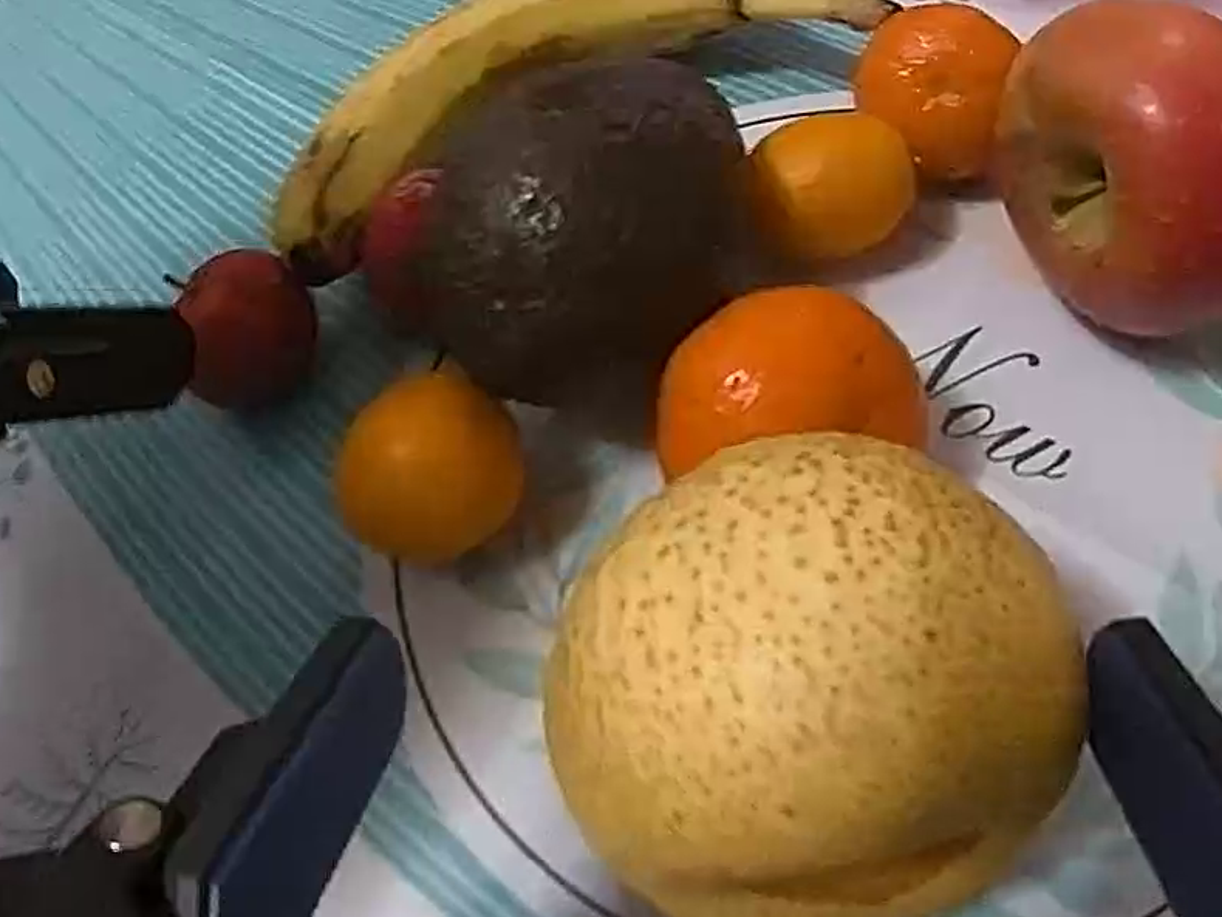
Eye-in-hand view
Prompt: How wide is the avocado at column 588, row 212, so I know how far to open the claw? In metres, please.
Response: 0.056 metres

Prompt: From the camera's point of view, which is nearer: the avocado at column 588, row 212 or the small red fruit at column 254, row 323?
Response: the avocado

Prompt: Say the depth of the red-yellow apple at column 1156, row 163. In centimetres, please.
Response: 14.6 centimetres

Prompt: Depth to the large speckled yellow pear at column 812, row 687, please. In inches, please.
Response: 3.3 inches

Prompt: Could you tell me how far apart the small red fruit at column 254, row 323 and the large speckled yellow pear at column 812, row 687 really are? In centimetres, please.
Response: 14.2 centimetres

